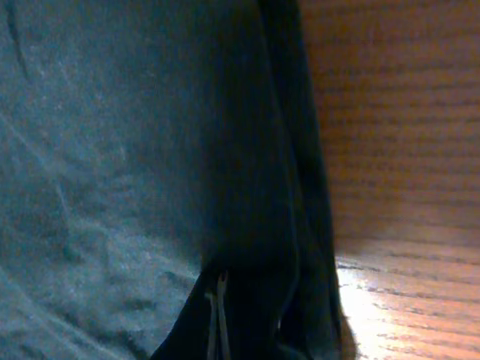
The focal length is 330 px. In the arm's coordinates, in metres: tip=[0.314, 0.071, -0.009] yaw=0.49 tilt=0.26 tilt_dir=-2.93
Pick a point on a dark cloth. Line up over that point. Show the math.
Dark cloth: at (98, 180)
Spot straight below the gripper: (217, 288)
Offset right in the image ≈ -0.039 m
Offset up in the image ≈ 0.031 m
Image right, in the arm's axes = (cos(yaw), sin(yaw)) = (cos(0.49), sin(0.49)) = (0.882, 0.471)
Image up, in the arm's axes = (-sin(yaw), cos(yaw)) = (-0.471, 0.882)
Move = offset right × image right + offset up × image up = -0.039 × (0.882, 0.471) + 0.031 × (-0.471, 0.882) = (-0.049, 0.009) m
Goal = tip + move = (0.314, 0.071) + (-0.049, 0.009) = (0.265, 0.080) m
Length of the move = √((-0.049)² + 0.009²) = 0.050 m
Lined up before moving (within 0.02 m)? 0.050 ≥ 0.02, so no
